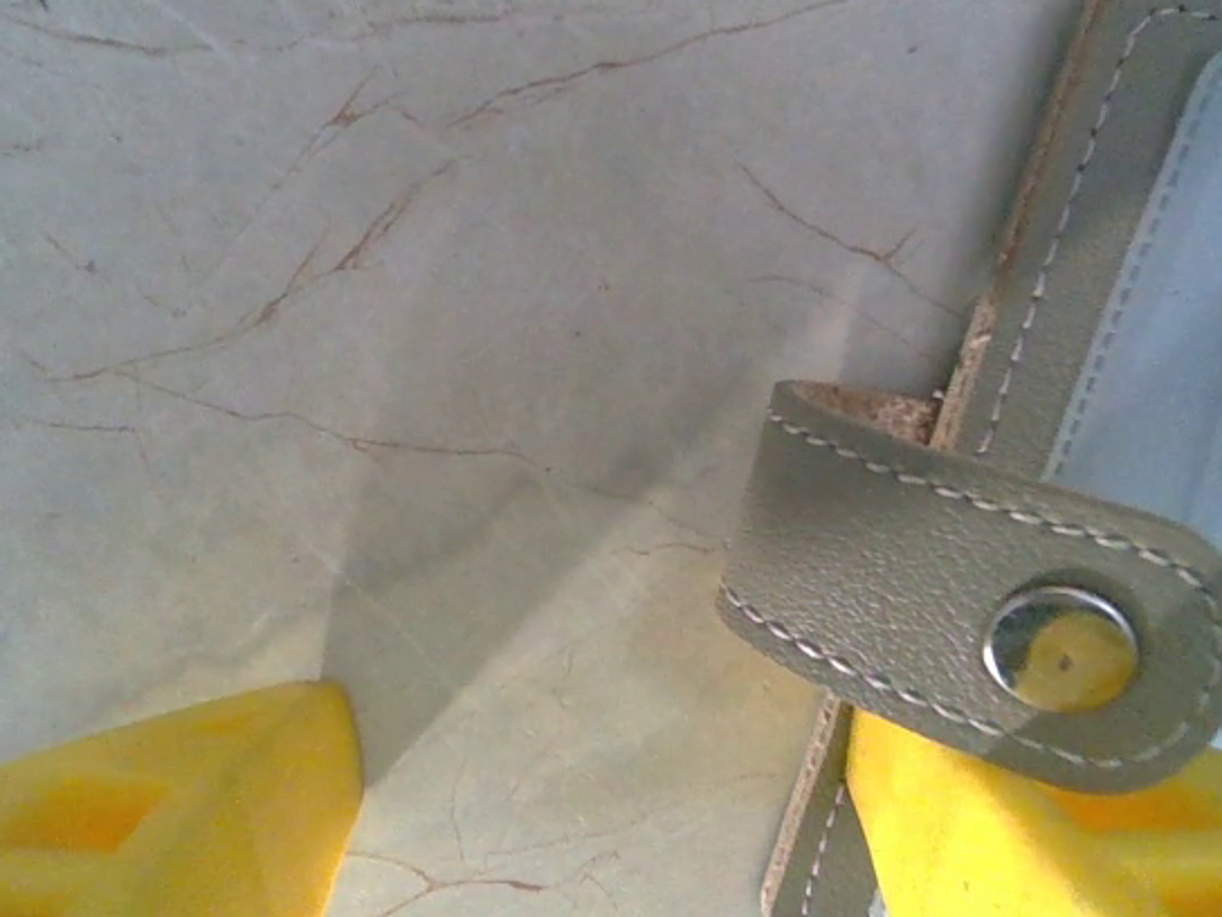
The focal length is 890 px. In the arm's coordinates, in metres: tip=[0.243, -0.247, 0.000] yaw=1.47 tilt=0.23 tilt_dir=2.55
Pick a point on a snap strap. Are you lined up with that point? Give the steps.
Snap strap: pixel (942, 558)
Spot straight below the gripper: (598, 714)
Error right in the picture ≈ 0.022 m
Error up in the picture ≈ 0.028 m
Picture right, in the arm's axes = (cos(yaw), sin(yaw)) = (cos(1.47), sin(1.47)) = (0.101, 0.995)
Picture up, in the arm's axes = (-sin(yaw), cos(yaw)) = (-0.995, 0.101)
Move = error right * picture right + error up * picture up = 0.022 * (0.101, 0.995) + 0.028 * (-0.995, 0.101) = (-0.026, 0.025) m
New position = tip + move = (0.243, -0.247) + (-0.026, 0.025) = (0.217, -0.222) m
Distance to move = sqrt((-0.026)^2 + 0.025^2) = 0.036 m
Lined up (within 0.02 m)? 0.036 >= 0.02, so no
